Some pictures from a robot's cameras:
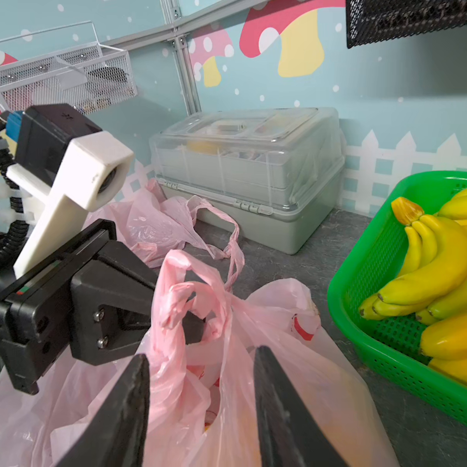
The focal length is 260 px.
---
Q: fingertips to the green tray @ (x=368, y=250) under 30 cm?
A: No.
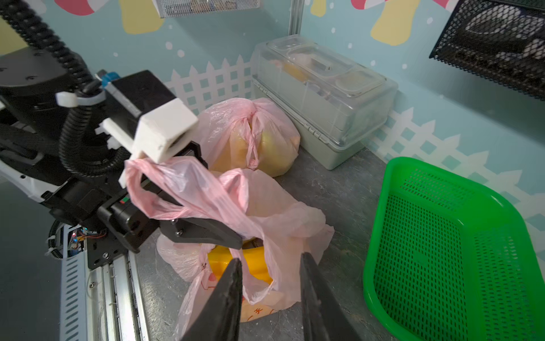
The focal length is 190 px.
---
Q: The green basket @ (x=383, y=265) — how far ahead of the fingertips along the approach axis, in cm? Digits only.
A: 22.3
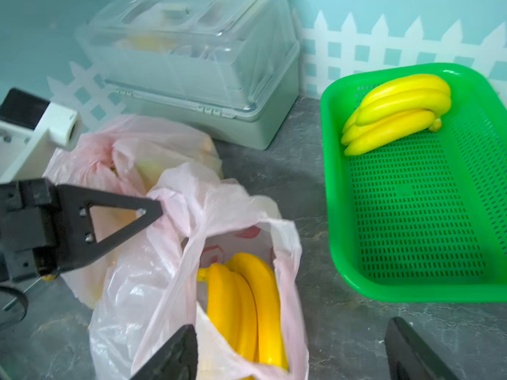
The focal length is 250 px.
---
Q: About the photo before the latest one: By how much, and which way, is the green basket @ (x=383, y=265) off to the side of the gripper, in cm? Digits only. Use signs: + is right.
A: 25.3
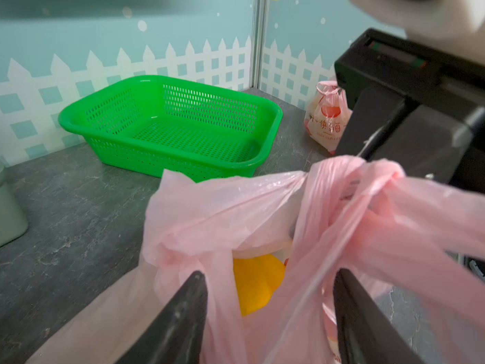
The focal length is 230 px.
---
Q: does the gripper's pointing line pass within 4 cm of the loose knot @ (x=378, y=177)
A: No.
